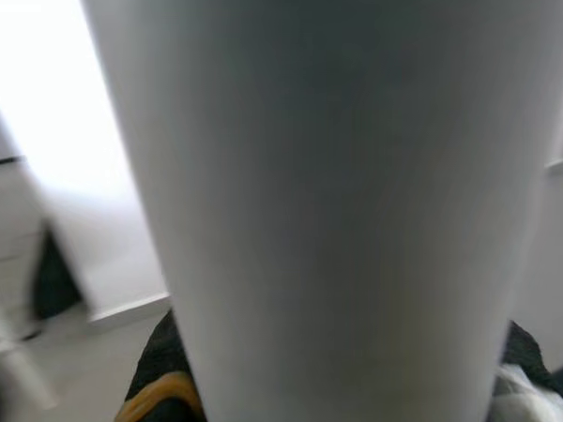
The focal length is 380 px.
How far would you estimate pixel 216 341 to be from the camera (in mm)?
53

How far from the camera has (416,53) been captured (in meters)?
0.03

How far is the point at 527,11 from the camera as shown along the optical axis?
3.6 centimetres

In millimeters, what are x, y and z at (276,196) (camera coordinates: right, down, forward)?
(-1, -2, 39)

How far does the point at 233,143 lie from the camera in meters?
0.04

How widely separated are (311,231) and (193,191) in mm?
14

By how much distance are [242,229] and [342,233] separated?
0.01m

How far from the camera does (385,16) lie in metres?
0.03

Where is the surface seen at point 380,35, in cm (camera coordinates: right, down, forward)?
(0.9, -1.5, 3.3)

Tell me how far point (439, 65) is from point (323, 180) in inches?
0.59

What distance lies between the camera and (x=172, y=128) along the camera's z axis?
1.62 inches

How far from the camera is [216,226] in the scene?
0.04m

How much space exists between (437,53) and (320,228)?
0.02 metres

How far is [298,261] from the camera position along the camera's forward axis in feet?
0.14

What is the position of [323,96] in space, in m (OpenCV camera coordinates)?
(0.004, -0.011, 0.035)

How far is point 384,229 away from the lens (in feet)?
0.13

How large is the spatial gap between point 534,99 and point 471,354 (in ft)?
0.10
